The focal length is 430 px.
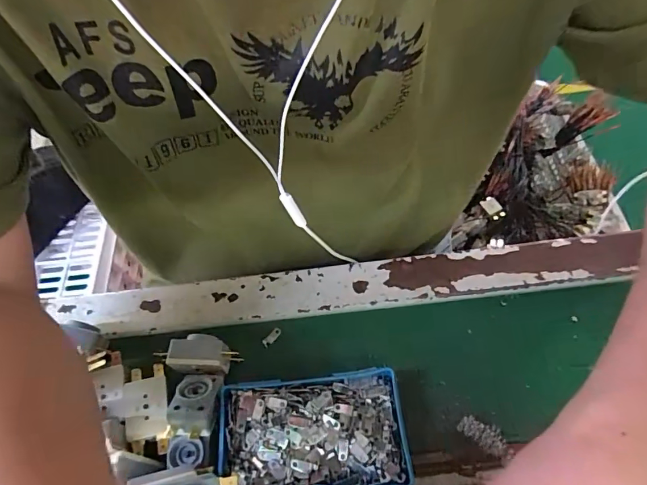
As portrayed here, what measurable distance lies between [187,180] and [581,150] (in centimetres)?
84.8

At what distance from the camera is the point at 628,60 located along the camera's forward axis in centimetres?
23.1

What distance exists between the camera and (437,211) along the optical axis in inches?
14.77

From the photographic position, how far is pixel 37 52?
19.4cm

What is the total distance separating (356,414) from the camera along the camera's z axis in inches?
11.08

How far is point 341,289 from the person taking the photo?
1.106ft

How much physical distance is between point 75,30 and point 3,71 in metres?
0.037

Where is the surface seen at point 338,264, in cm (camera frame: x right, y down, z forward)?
(1.2, 1.8, 35.0)

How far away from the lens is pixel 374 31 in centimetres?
22.3

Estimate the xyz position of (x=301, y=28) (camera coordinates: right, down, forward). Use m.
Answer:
(-0.011, -0.108, 0.218)

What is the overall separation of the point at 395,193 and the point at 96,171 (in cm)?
21.5

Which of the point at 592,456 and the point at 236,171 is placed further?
the point at 236,171

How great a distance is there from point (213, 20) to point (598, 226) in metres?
0.763

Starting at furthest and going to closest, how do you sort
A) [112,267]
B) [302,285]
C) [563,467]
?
[112,267] → [302,285] → [563,467]

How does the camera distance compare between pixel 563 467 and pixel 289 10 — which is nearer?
pixel 563 467

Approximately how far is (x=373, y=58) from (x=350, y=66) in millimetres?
14

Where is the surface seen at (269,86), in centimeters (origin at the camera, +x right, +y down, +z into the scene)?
(-3.0, -8.8, 24.3)

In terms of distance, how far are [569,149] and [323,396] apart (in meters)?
0.888

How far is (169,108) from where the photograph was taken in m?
0.245

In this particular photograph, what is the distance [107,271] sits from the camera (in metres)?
0.618

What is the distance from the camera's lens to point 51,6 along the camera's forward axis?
18.8 cm

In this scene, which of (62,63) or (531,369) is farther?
(531,369)

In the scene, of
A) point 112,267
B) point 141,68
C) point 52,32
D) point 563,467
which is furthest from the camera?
point 112,267
